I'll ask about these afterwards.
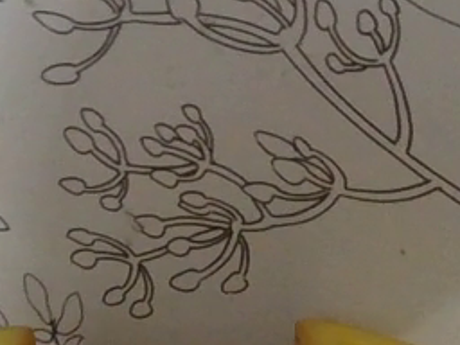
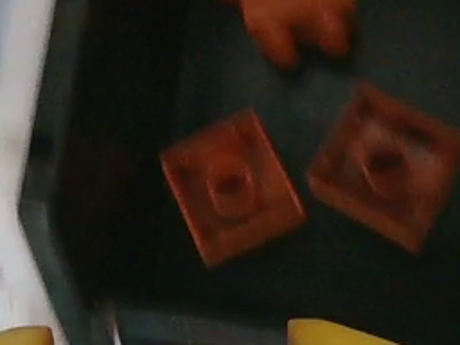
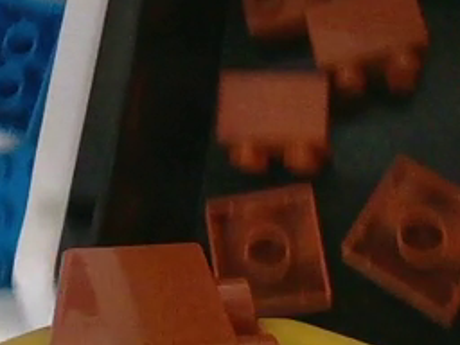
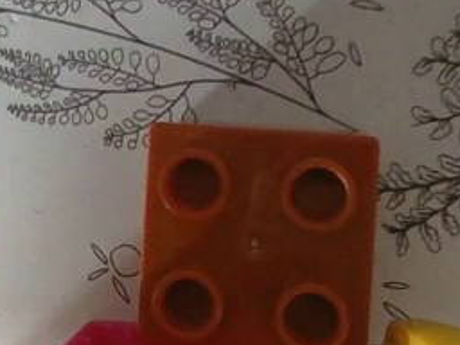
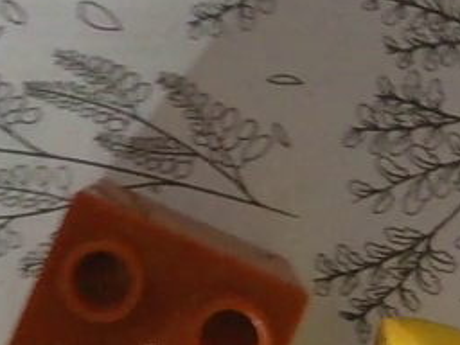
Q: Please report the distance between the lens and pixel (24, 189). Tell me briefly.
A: Roughly 10.4 cm.
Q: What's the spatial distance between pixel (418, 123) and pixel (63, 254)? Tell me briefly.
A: I'd say 5.4 cm.
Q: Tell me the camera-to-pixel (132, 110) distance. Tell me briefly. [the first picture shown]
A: 9.5 cm from the camera.
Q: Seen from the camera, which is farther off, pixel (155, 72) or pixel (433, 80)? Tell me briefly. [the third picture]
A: That's pixel (433, 80).
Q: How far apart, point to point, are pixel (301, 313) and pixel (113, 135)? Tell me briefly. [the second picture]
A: Close to 7.9 cm.
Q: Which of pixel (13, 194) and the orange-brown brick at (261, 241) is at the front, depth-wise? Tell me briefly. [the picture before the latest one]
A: I'd say the orange-brown brick at (261, 241).
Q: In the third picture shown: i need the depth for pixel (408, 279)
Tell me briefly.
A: About 19.8 cm.
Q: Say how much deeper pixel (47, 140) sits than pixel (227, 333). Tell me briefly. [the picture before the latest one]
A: Around 2.3 cm deeper.
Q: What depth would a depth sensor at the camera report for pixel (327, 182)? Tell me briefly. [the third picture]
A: I'd estimate 22.6 cm.
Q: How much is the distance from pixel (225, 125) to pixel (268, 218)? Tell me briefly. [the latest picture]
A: About 1.5 cm.
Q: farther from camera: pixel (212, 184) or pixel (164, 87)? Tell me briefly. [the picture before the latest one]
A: Pixel (164, 87) is farther.
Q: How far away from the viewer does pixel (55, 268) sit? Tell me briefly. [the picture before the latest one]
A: That's 12.2 cm.
